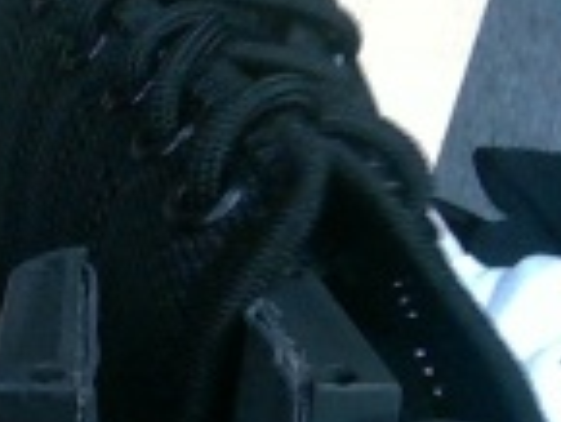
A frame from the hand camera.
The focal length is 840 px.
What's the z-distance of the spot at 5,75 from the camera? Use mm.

156 millimetres

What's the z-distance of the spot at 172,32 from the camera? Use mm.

126 millimetres

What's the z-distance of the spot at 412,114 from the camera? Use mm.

254 millimetres

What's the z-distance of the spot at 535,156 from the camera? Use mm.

401 millimetres

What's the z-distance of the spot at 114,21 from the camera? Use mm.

133 millimetres

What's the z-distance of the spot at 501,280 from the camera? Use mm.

312 millimetres

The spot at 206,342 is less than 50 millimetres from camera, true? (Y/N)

N

